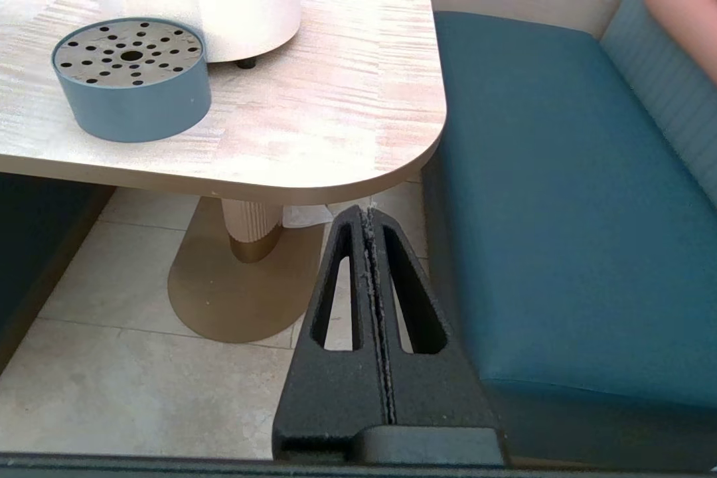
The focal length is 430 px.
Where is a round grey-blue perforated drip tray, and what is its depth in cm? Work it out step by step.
Position in the image: (129, 60)
Edges: (64, 90), (206, 69)
Size in the image = √((206 − 64)² + (90 − 69)²) = 144 px
Real size ≈ 11.2 cm
Depth = focal length × real size ÷ size in the image = 430 × 11.2 ÷ 144 = 33.4 cm
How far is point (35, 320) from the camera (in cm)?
104.8
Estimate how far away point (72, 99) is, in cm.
34.1
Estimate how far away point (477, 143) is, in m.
0.895
